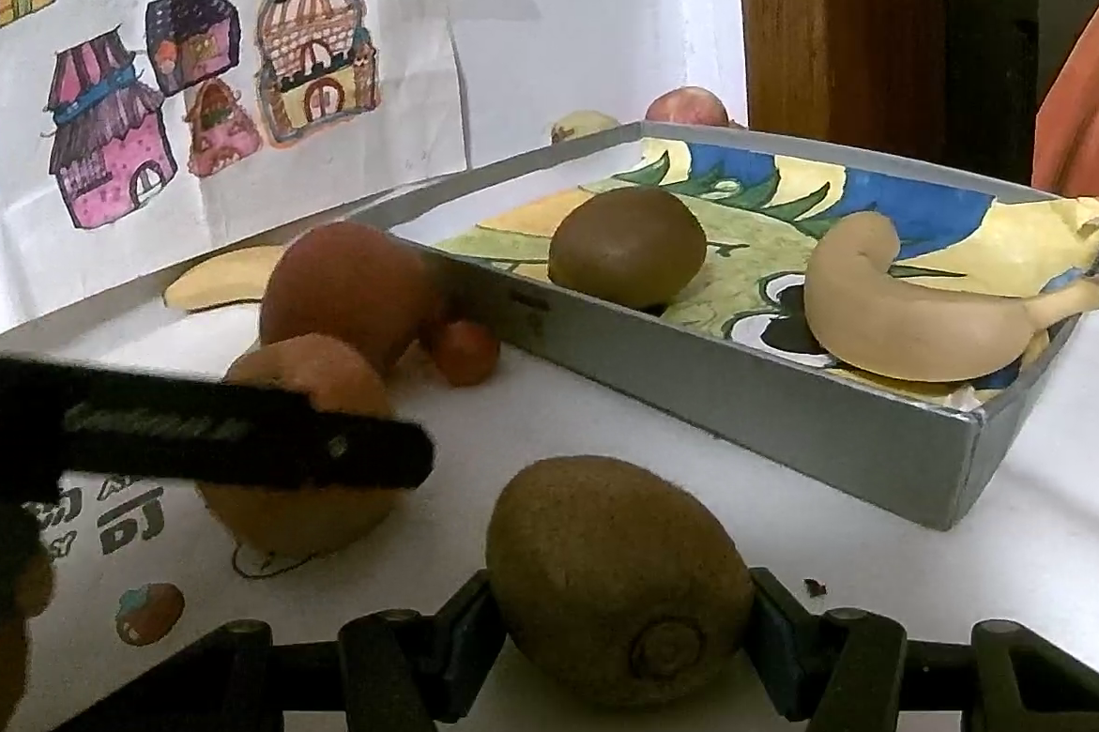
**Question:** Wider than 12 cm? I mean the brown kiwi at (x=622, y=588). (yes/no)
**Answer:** No

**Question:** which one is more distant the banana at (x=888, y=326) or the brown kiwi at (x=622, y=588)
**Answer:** The banana

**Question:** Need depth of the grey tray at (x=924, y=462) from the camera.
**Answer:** 16.7 cm

